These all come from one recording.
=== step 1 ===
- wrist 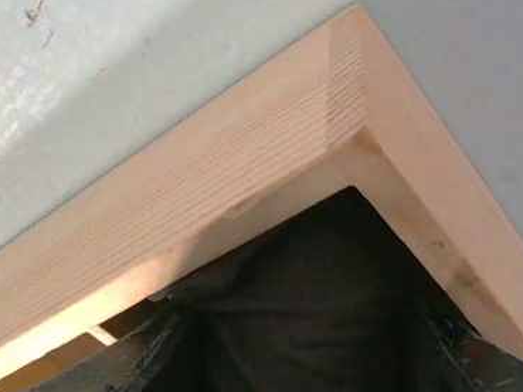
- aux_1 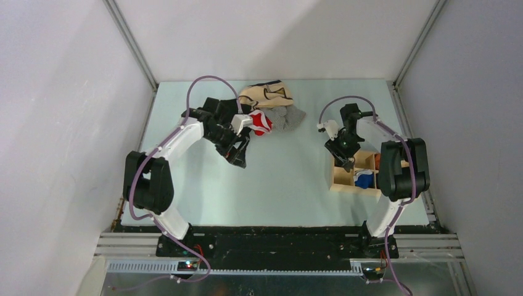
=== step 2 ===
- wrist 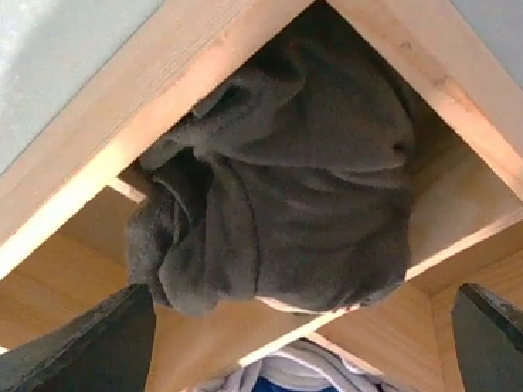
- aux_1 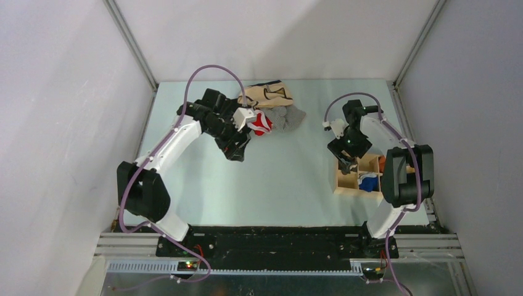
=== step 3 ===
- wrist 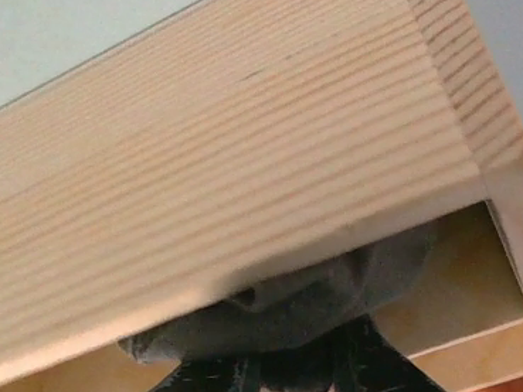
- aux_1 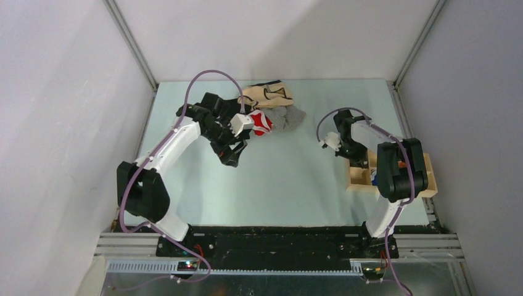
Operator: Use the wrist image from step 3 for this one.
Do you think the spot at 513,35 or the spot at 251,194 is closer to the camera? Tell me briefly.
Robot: The spot at 251,194.
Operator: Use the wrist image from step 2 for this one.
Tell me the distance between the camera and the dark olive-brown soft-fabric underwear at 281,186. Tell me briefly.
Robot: Maybe 0.140 m.
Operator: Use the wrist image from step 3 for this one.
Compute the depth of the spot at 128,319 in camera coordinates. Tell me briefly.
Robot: 0.090 m from the camera.
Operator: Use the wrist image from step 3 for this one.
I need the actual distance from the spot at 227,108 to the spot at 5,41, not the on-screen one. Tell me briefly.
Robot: 0.039 m
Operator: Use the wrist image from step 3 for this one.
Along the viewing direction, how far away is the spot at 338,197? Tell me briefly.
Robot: Approximately 0.079 m.
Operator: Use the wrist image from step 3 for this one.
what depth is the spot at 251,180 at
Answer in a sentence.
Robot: The depth is 0.088 m.
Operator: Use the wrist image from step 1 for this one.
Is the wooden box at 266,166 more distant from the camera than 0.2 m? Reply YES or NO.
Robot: NO
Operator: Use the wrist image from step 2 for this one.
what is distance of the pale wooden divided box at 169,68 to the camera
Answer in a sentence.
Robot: It's roughly 0.127 m from the lens.
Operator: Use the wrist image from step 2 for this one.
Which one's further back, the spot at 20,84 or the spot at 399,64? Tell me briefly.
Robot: the spot at 20,84
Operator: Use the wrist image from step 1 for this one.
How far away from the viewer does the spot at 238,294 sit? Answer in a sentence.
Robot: It's roughly 0.116 m from the lens.
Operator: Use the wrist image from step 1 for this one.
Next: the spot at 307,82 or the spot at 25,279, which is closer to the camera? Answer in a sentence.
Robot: It looks like the spot at 307,82 is nearer.
